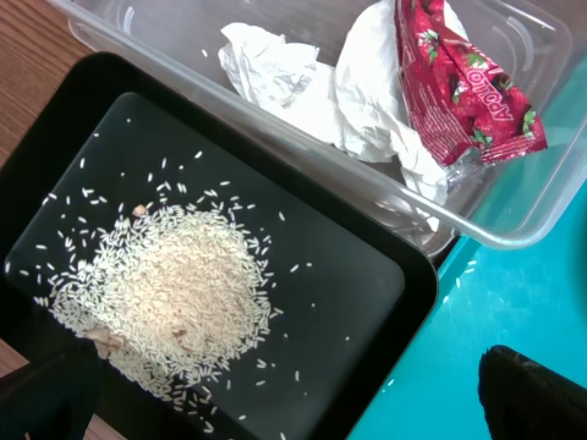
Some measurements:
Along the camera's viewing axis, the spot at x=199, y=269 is 27.4 cm out.
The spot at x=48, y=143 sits 26.8 cm from the camera.
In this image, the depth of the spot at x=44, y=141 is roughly 26.5 cm.
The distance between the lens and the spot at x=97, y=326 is 27.6 cm.
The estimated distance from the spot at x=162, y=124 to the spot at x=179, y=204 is 6.1 cm.
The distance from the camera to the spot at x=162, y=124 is 28.8 cm.
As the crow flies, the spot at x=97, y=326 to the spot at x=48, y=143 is 13.1 cm.
